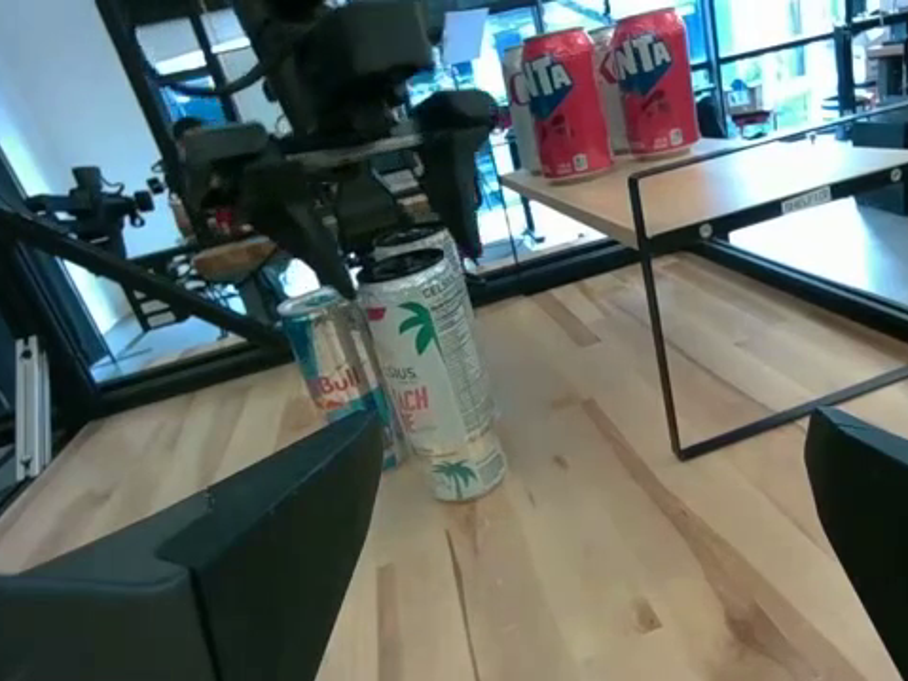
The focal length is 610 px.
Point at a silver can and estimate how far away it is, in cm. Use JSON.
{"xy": [429, 359], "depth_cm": 35.5}
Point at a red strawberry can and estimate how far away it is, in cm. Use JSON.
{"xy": [560, 59], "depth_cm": 49.3}
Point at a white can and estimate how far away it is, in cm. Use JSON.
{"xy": [514, 67], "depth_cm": 53.3}
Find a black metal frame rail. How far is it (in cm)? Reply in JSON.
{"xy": [715, 228], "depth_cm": 33.1}
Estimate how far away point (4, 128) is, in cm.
283.6
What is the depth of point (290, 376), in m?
0.683
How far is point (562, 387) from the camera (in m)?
0.517
